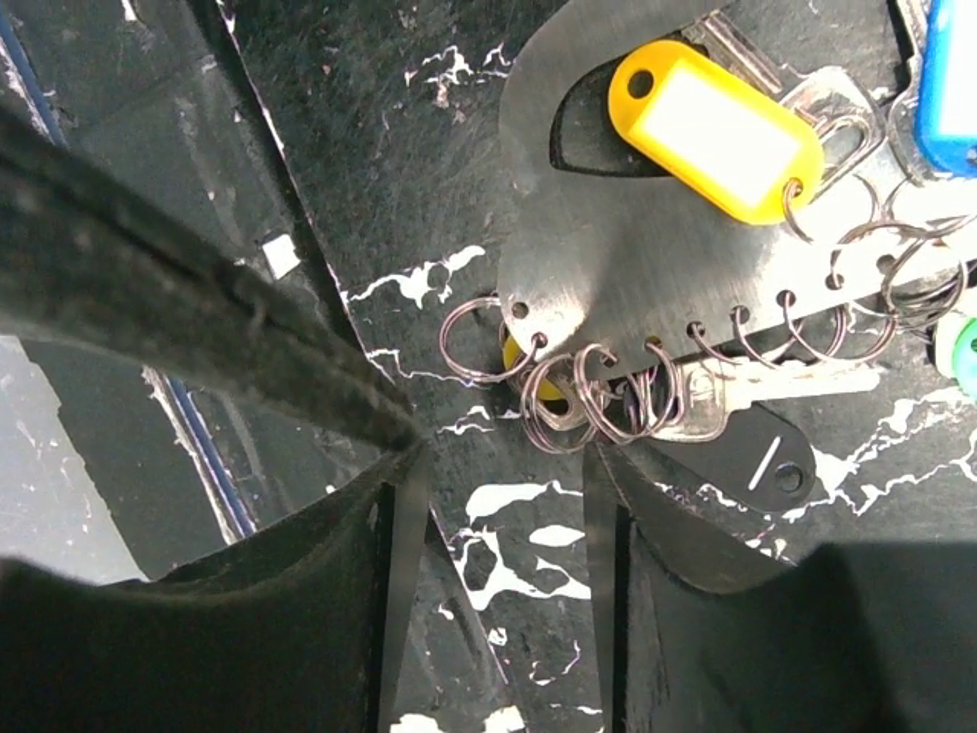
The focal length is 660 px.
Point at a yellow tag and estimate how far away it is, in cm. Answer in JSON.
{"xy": [731, 144], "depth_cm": 13.2}
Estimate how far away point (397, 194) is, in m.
0.168
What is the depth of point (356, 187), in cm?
17.1
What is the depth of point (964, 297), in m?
0.137
